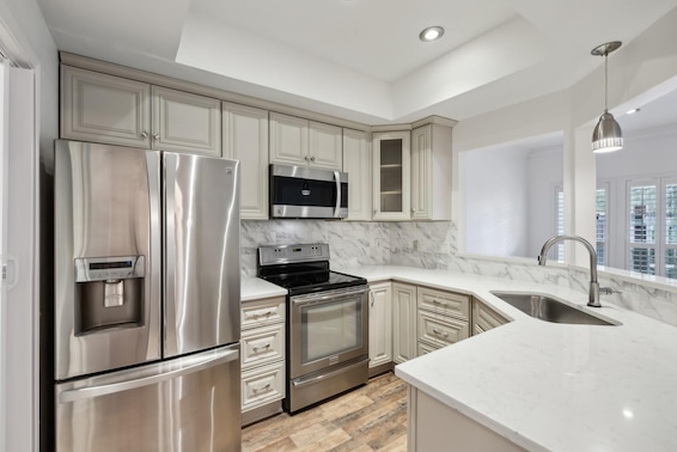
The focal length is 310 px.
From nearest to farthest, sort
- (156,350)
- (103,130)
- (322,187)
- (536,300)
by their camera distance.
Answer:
(156,350), (103,130), (536,300), (322,187)

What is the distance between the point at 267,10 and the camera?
6.08ft

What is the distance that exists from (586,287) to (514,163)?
3.54 metres

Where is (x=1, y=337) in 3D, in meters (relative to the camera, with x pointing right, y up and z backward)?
(-1.27, -0.42, -1.11)

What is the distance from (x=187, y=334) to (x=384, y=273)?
1.79 meters

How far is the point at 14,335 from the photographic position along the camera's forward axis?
1148 mm

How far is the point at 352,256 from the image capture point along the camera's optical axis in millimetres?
3284

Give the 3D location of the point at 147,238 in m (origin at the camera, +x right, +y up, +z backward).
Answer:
(-0.92, -0.06, -1.45)

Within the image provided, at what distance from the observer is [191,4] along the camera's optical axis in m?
1.77

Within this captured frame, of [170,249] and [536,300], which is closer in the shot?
[170,249]

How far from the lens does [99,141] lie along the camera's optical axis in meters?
1.75

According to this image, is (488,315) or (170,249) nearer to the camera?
(170,249)

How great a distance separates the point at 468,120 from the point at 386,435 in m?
2.67

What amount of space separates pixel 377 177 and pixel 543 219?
12.3 ft

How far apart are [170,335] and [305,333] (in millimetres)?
931

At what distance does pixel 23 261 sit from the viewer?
3.85ft

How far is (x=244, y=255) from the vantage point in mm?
2579

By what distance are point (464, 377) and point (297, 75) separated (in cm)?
219

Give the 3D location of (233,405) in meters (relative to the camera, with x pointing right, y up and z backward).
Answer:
(-0.59, -1.01, -1.72)

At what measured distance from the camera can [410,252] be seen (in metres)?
3.41

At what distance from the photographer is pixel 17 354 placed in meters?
1.15

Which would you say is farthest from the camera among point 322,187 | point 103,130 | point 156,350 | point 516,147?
point 516,147

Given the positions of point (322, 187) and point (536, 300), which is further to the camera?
point (322, 187)
